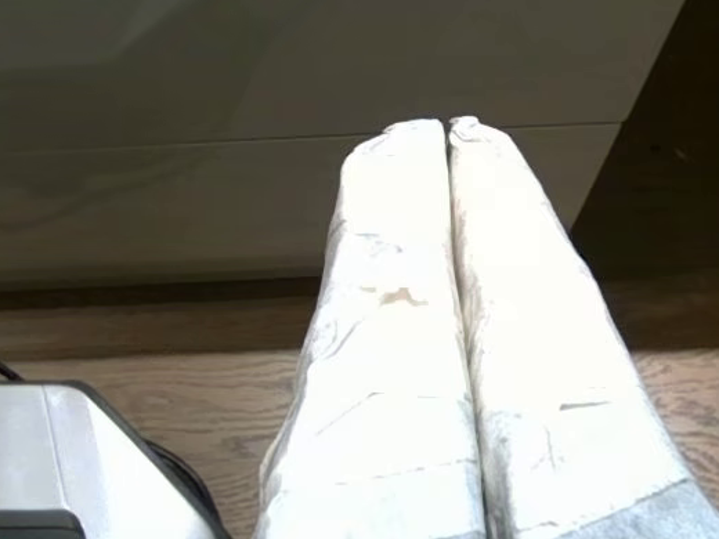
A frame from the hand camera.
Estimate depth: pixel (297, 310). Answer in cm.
91.9 cm
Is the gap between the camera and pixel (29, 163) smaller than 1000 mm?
yes
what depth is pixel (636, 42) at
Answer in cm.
52.6 cm
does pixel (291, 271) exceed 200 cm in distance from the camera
no
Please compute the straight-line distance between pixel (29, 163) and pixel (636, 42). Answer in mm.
424 mm
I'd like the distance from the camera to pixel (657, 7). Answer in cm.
49.6 cm
